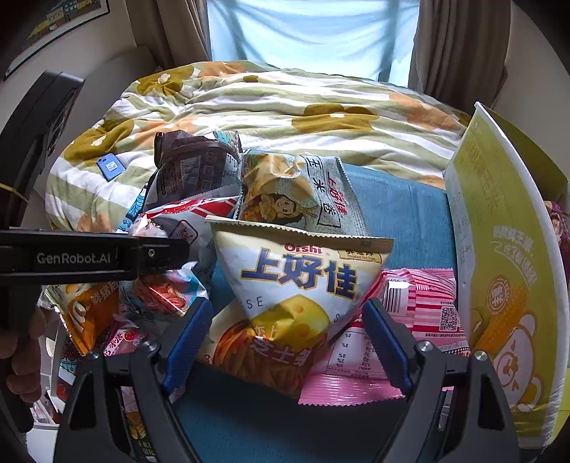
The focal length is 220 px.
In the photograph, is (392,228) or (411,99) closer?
(392,228)

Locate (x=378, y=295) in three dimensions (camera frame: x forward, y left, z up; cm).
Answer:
(11.2, -5.1, -2.9)

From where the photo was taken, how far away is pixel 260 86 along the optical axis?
66.2 centimetres

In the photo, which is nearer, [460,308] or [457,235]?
[460,308]

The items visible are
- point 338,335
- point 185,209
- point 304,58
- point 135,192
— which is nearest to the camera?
point 338,335

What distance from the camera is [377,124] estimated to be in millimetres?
526

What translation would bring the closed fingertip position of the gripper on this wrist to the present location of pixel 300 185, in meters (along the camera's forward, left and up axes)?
(0.017, -0.009, 0.076)

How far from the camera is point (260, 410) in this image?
0.130m

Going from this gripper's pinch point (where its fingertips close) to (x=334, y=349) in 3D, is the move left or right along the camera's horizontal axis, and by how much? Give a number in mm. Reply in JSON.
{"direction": "right", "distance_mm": 25}

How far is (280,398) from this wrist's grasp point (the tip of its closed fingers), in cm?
8.0

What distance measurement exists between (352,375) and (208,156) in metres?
0.215

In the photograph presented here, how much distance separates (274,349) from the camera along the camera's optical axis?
9.4cm

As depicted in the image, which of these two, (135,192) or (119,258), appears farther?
(135,192)

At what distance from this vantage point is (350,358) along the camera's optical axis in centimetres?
10.2

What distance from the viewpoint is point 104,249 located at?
72 millimetres

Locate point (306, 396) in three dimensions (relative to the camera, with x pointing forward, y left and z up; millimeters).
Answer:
(99, -11, -85)

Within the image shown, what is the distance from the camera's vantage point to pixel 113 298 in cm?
13.9

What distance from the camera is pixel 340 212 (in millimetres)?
152

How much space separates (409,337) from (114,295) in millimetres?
206

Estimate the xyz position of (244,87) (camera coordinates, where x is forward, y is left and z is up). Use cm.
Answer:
(66.0, 15.4, 58.3)

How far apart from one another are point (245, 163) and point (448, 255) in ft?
0.679

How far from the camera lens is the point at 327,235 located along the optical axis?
0.384 ft

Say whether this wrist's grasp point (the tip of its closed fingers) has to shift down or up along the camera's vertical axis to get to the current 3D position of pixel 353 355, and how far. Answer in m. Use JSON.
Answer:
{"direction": "down", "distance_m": 0.024}

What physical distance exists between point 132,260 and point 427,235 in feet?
0.784

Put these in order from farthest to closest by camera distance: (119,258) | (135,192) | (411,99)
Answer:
(411,99), (135,192), (119,258)

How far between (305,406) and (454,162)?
11.45 inches
